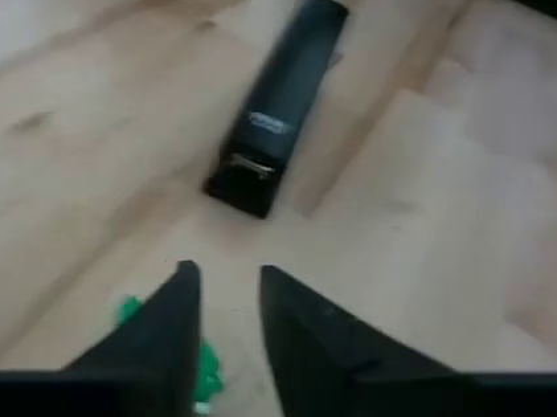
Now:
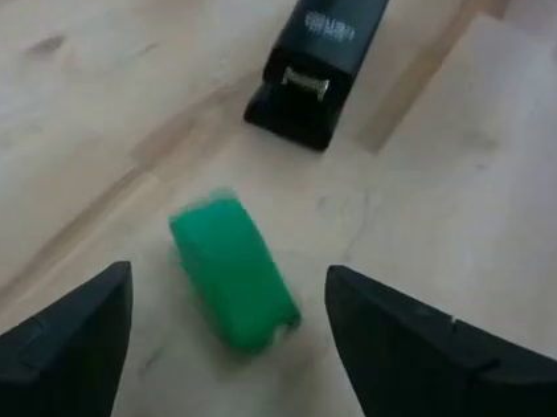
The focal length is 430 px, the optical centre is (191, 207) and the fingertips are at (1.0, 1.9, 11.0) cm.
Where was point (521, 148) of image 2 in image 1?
[434, 213]
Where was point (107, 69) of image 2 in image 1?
[86, 144]
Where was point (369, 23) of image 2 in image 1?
[300, 113]
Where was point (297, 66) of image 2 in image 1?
[242, 153]
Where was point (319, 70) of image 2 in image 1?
[258, 157]
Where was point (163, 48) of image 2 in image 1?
[134, 123]
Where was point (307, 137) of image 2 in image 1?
[252, 207]
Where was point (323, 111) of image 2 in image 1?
[263, 187]
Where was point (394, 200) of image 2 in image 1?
[324, 260]
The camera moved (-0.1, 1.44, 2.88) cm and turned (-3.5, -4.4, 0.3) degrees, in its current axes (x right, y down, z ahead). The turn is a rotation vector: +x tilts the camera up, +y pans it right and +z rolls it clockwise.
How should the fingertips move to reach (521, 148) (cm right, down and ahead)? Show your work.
Match in image 1: (434, 213)
Lens distortion: too large to triangulate
Depth ≈ 18.6 cm
Right of the camera ≈ 14.5 cm
Down from the camera ≈ -2.6 cm
Offset = (right, down, depth) − fingertips = (14.5, -2.6, 18.6) − (1.0, 1.9, 11.0) = (13.5, -4.5, 7.6) cm
Between the fingers? no
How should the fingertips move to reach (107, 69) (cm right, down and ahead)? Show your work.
Match in image 1: (86, 144)
Lens distortion: small
Without the rotation = (86, 144) rotated by (3.5, 4.4, -0.3) degrees = (119, 119)
Shift in y = 119 − 69 = 50 px
Pixels from centre = 119 − 207 = -88 px
Depth = (focal length × move down − pixels from centre × move ahead) ÷ shift = (430 × 1.44 − (-88) × 2.88) ÷ 50 = (619.2 − (-253.44)) ÷ 50 = 872.64 ÷ 50 = 17.5 cm
Right of the camera = (x − centre x) × depth ÷ focal length = (107 − 191) × 17.5 ÷ 430 = -3.4 cm
Down from the camera = (y − centre y) × depth ÷ focal length = (69 − 207) × 17.5 ÷ 430 = -5.6 cm
Offset = (right, down, depth) − fingertips = (-3.4, -5.6, 17.5) − (1.0, 1.9, 11.0) = (-4.4, -7.5, 6.5) cm
Between the fingers? no
